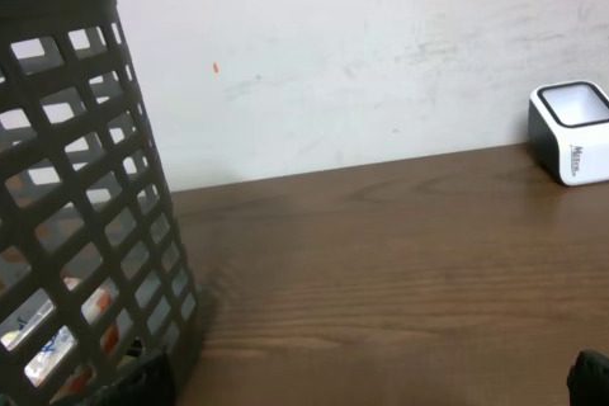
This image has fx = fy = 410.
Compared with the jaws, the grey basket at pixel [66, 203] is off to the left.
